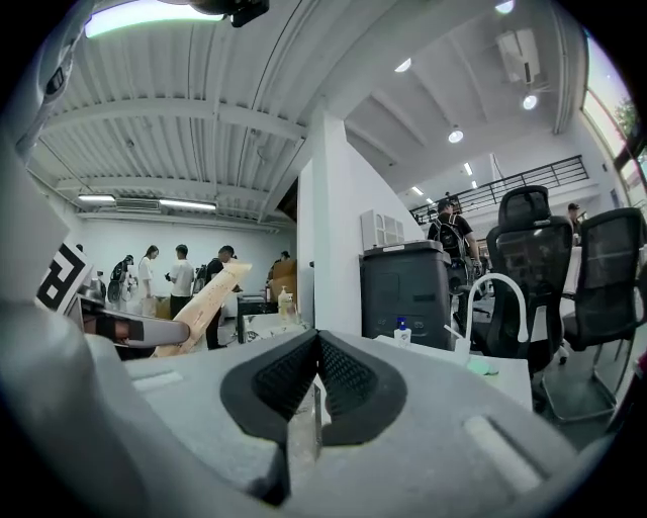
[request] How far into the scene is the tube seen at <207, 303>, counting from the camera?
A) 0.28 m
B) 0.17 m
[reply] B) 0.17 m
[request] Which one is farther, camera-wise: the spot at <250, 234> or the spot at <432, 247>?
A) the spot at <432, 247>
B) the spot at <250, 234>
[reply] B) the spot at <250, 234>
[request] Please tell me the depth of the spot at <385, 204> as seen from the camera.
A) 3.00 m
B) 1.46 m
[reply] A) 3.00 m
[request] How far back from the lens is the spot at <247, 225>?
A) 1.84 m
B) 3.76 m
[reply] B) 3.76 m
[request] For this image, determine the depth of the spot at <213, 130>.
A) 1.22 m
B) 0.59 m
C) 0.14 m
D) 0.29 m
[reply] A) 1.22 m
[request] Distance of the spot at <185, 269> from the lens?
A) 2.24 m
B) 1.11 m
C) 4.51 m
[reply] A) 2.24 m
[request] Between the tube seen at <207, 303> and the spot at <432, 247>, how far is it?
A) 1.70 m
B) 0.32 m
C) 0.98 m
D) 0.56 m
[reply] C) 0.98 m
[request] Can you tell how far the spot at <202, 252> is from the camera?
A) 6.50 m
B) 3.30 m
[reply] B) 3.30 m
